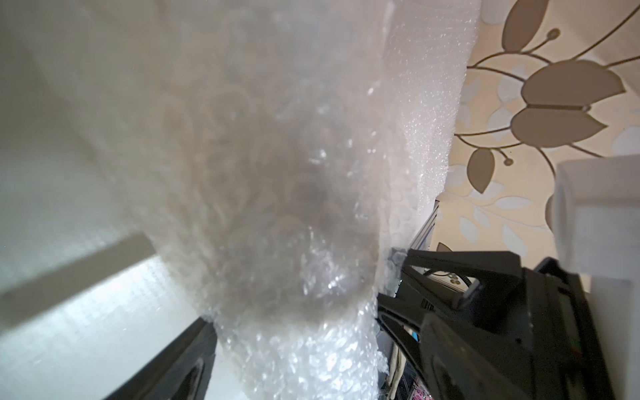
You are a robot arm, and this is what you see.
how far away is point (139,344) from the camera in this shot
The z-distance from the camera to point (139,344) is 11 cm.
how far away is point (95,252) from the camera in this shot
The z-distance from the camera to point (95,252) is 9 cm.
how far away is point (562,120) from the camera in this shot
The z-distance from the camera to point (562,120) is 44 cm.
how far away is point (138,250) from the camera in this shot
The z-distance from the camera to point (138,250) is 10 cm.
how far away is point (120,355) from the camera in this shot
The z-distance from the camera to point (120,355) is 11 cm.
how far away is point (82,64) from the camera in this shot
The z-distance from the camera to point (82,64) is 7 cm.
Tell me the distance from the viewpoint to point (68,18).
From where the picture was taken, point (68,18) is about 7 cm away.
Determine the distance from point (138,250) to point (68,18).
The segment joining point (138,250) and point (68,18) has a length of 8 cm.
